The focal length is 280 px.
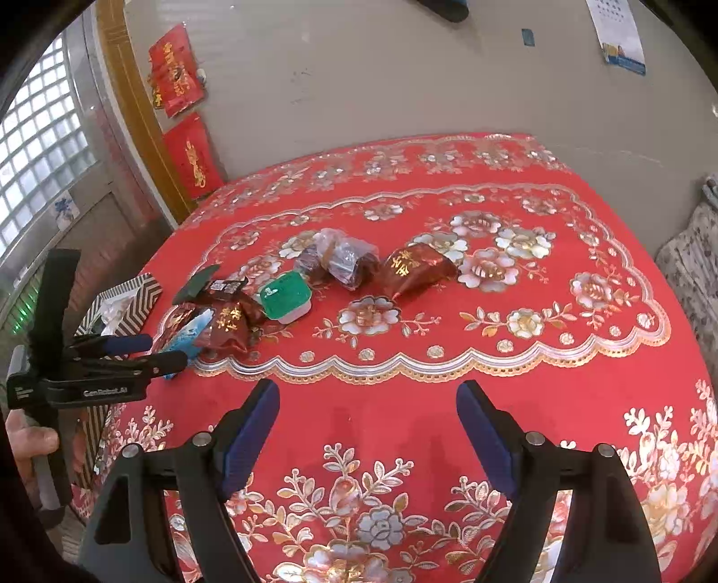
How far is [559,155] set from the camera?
494 mm

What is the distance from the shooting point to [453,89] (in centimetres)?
44.9

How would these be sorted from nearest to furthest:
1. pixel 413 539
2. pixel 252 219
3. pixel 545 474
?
pixel 545 474 < pixel 413 539 < pixel 252 219

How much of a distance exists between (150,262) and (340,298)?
0.488 m

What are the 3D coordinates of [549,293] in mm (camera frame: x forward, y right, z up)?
(196, 154, 13)

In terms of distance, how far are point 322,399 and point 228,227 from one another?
1.242 ft

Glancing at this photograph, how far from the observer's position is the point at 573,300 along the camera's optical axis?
18.4 centimetres

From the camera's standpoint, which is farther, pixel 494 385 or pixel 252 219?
pixel 252 219

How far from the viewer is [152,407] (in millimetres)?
204

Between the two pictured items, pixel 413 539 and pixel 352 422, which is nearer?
pixel 413 539

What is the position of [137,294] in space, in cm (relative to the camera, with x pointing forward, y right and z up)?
(29.1, -32.3, 2.0)

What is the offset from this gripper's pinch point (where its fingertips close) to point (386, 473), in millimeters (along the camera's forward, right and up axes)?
(12, 11, -60)

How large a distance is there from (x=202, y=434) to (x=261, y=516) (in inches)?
4.45

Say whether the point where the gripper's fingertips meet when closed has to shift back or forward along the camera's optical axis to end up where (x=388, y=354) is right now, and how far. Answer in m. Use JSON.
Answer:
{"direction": "forward", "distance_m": 0.067}

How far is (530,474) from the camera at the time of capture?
2.20 inches

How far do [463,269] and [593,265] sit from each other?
0.140 m

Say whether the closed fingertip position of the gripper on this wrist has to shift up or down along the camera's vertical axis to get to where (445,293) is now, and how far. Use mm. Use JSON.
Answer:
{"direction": "up", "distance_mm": 50}

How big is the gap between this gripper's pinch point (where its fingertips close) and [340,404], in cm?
5.9

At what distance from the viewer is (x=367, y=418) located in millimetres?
168

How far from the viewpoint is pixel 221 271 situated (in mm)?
327

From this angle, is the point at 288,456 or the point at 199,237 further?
the point at 199,237

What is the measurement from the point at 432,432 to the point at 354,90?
667mm

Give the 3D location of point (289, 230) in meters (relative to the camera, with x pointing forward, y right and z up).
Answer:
(0.354, -0.104, 0.106)

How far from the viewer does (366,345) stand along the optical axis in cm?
20.6

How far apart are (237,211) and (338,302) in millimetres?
364

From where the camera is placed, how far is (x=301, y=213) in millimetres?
381

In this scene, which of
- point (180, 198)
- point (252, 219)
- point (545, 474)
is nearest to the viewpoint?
point (545, 474)
